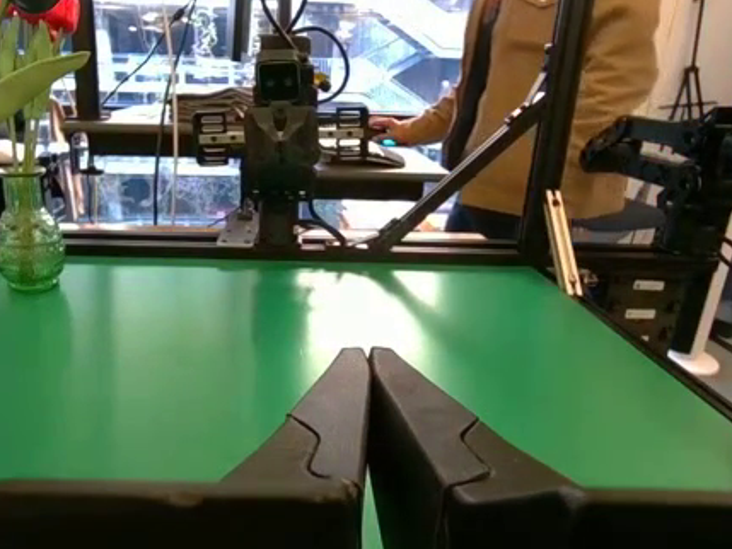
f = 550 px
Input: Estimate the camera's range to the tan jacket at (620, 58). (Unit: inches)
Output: 35.3 in.
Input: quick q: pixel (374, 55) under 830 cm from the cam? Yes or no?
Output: Yes.
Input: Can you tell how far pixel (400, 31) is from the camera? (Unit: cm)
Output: 337.2 cm.
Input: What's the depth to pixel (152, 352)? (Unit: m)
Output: 0.488 m.
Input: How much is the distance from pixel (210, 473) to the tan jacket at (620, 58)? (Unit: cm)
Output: 87.4 cm.
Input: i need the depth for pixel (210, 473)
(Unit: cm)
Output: 35.0 cm.
